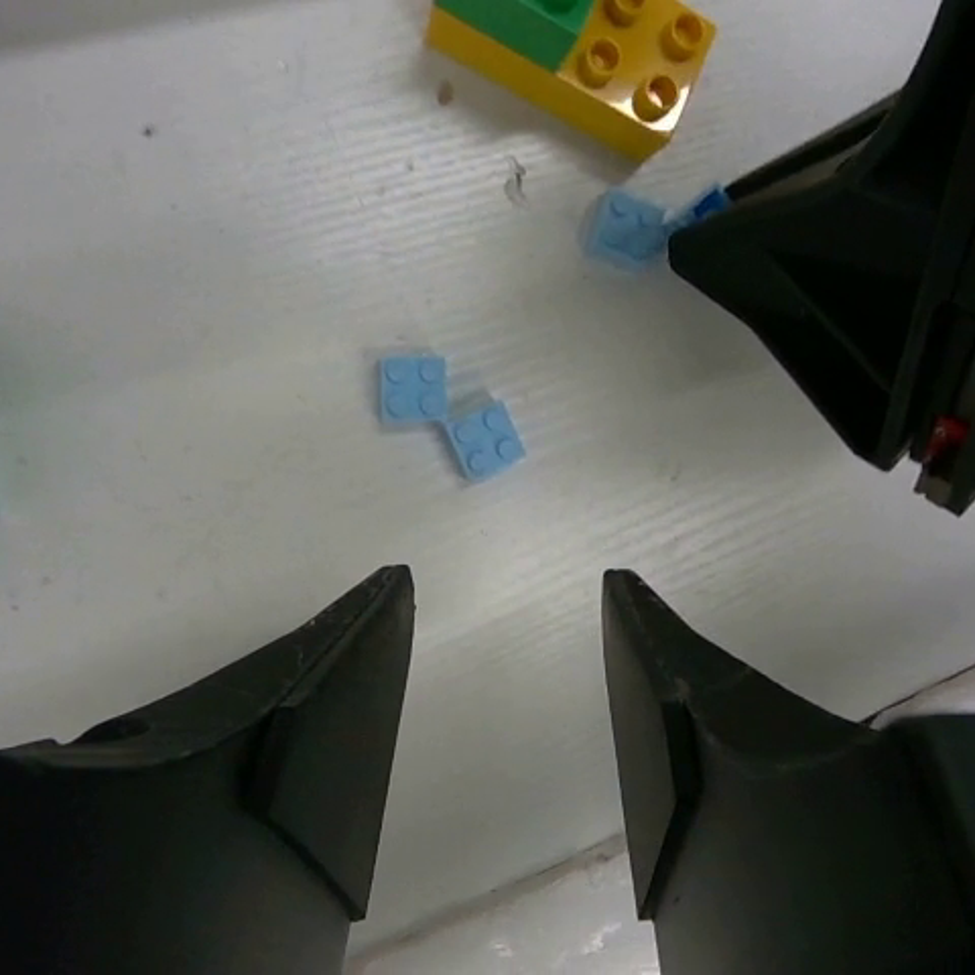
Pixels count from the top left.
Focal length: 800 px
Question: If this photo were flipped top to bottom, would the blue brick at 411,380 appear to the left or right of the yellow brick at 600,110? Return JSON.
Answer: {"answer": "left"}

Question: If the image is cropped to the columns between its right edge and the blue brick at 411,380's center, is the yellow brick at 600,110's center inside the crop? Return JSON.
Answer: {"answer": "yes"}

